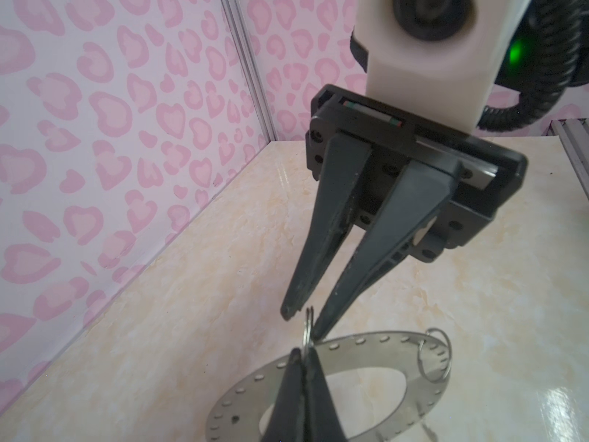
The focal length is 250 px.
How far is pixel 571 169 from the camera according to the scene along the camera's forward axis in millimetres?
406

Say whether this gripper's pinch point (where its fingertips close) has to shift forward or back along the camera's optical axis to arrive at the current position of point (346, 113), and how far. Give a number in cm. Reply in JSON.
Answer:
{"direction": "forward", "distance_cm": 2.3}

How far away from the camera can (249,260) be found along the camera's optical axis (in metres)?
0.454

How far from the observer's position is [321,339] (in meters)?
0.100

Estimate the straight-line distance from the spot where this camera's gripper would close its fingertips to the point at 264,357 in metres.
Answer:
0.256

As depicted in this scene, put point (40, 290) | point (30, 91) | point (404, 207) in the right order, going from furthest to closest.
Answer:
point (40, 290)
point (30, 91)
point (404, 207)

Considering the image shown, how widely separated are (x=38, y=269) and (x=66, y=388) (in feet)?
0.582

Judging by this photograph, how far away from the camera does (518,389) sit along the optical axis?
0.231 m

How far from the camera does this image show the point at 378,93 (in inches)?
4.64

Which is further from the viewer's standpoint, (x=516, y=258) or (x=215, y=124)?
(x=215, y=124)

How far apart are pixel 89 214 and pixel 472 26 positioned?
57.2 centimetres

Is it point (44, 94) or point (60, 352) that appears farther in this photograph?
point (60, 352)

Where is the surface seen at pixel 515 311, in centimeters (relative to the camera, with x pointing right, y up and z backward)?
(25.8, -9.9, -27.9)

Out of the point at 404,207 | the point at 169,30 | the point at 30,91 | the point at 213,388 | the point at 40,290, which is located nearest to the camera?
the point at 404,207

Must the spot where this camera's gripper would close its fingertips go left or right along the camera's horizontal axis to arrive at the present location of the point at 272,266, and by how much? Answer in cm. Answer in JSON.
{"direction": "left", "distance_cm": 4.0}

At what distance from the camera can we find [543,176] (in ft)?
1.358

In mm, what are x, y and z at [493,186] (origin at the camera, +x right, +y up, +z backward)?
(87, 14, -105)

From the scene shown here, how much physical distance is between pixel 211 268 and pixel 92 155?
27.9 centimetres

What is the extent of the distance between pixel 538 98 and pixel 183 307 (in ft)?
1.511

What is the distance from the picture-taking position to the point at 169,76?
0.552m

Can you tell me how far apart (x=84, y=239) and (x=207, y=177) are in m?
0.289

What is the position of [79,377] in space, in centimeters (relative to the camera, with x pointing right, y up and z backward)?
(-31.3, -21.4, -37.2)

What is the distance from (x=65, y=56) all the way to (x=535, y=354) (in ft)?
2.419

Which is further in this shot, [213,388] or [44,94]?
[44,94]

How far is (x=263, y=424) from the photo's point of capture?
116 mm

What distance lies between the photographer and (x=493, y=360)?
25.3cm

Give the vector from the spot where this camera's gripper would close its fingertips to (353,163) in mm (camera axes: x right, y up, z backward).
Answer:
(23, 74, -14)
